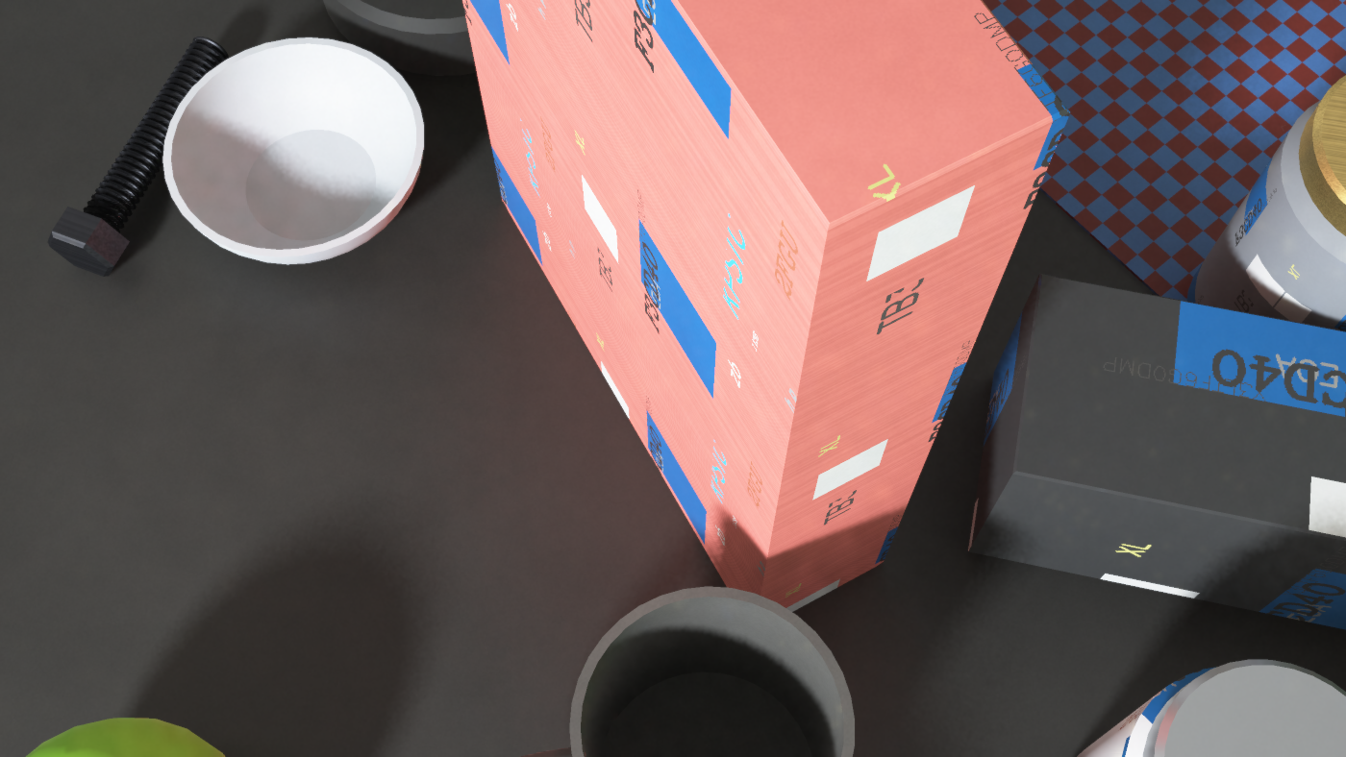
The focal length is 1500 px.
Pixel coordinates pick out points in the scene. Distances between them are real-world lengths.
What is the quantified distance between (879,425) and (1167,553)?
0.156 meters

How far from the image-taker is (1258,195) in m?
0.490

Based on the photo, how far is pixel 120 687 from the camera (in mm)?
506

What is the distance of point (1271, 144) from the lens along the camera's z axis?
0.595 meters

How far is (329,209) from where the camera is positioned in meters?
0.580

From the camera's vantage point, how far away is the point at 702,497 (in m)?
0.486

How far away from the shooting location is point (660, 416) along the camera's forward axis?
48.9cm

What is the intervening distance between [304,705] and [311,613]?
32mm

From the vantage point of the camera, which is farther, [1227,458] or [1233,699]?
[1227,458]

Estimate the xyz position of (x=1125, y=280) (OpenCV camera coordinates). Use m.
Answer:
(0.172, -0.038, 0.571)

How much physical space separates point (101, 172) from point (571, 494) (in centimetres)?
23.3

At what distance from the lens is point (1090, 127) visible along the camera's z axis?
0.598 m

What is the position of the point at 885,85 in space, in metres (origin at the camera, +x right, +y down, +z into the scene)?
(0.039, -0.054, 0.278)

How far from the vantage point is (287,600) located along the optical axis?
1.702 feet

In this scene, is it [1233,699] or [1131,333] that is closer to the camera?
[1233,699]

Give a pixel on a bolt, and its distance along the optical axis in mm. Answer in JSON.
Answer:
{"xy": [130, 172], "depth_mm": 569}

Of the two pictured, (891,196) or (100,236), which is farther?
(100,236)

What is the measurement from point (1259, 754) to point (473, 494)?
274 millimetres
